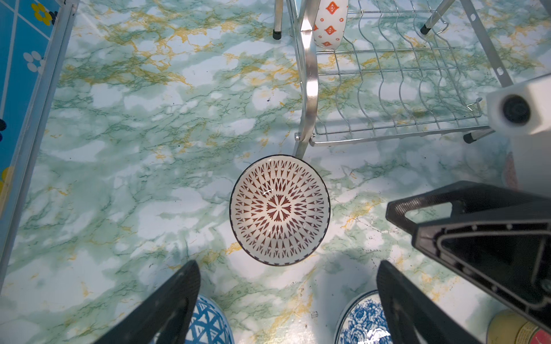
the dish rack at pixel (391, 86) lateral side: right
TCP vertical move in camera frame for the blue floral bowl at pixel (362, 327): down
gripper lateral delta to the blue floral bowl at pixel (362, 327) (centimetres; use signs: + is right): 9.5
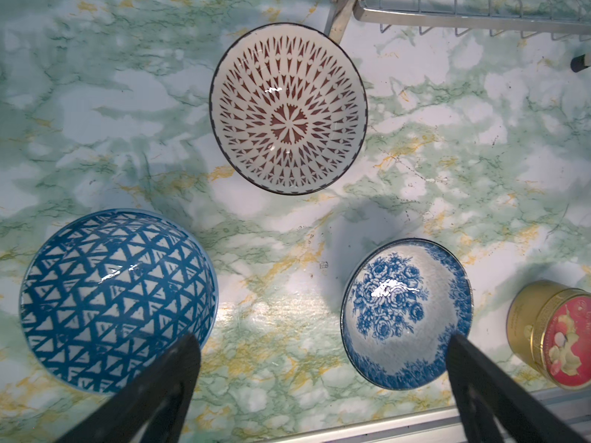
the blue bowl at pixel (407, 299) lateral side: right
